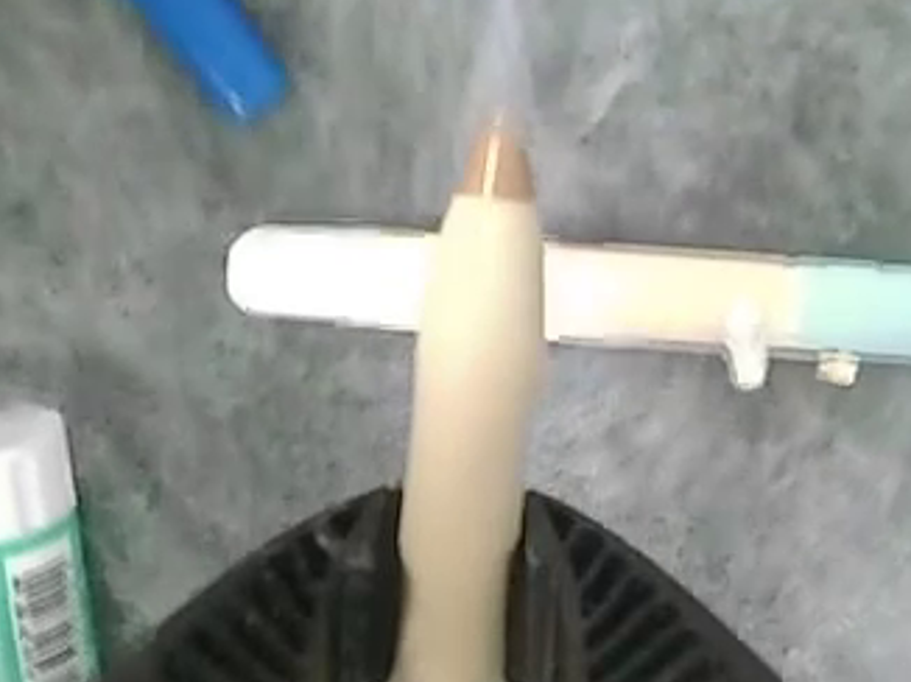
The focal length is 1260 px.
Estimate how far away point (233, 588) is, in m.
0.114
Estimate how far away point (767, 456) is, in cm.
17.6
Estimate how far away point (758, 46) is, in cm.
15.9
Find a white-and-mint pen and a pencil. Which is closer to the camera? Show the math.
White-and-mint pen: at (747, 306), depth: about 15.6 cm
Pencil: at (479, 339), depth: about 12.1 cm
Compare the depths: 12.1 < 15.6
Closer: pencil
